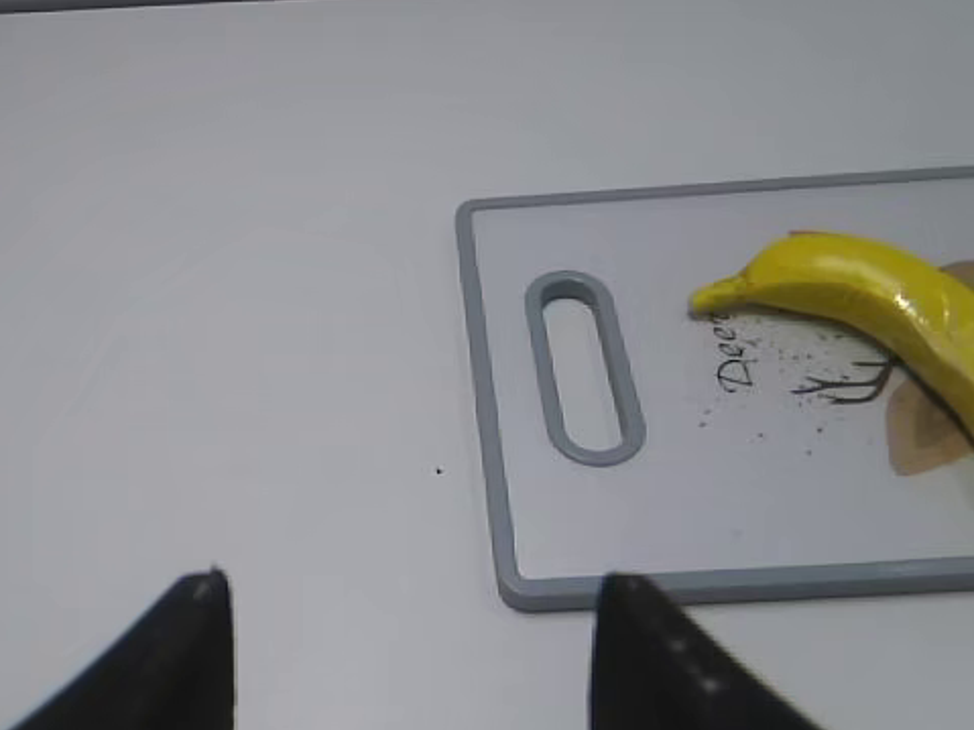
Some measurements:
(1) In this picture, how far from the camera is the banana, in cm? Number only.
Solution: 42.1
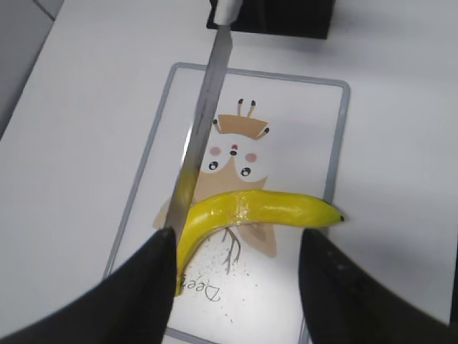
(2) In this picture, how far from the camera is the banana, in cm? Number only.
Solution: 34.8
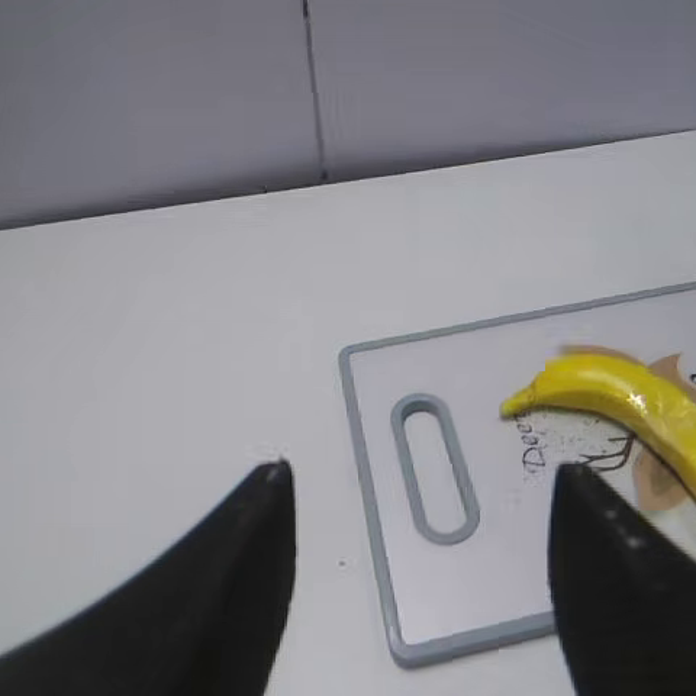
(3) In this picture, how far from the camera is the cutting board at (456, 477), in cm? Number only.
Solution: 45.0
